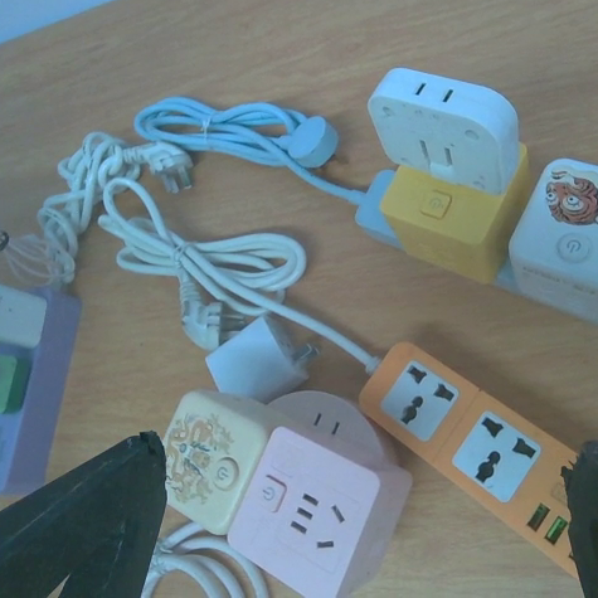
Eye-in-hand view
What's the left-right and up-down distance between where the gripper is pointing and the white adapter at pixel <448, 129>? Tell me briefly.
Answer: Adjust 34 mm to the right and 44 mm up.
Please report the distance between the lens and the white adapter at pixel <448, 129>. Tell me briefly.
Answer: I'd say 204 mm.
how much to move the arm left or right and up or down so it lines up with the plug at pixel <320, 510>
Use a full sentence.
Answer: Move the gripper 20 mm to the left and 108 mm down.
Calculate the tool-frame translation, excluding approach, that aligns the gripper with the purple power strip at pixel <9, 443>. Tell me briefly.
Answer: Go 262 mm to the left and 185 mm down.
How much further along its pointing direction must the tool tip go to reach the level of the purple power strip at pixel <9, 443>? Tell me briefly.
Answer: About 202 mm.
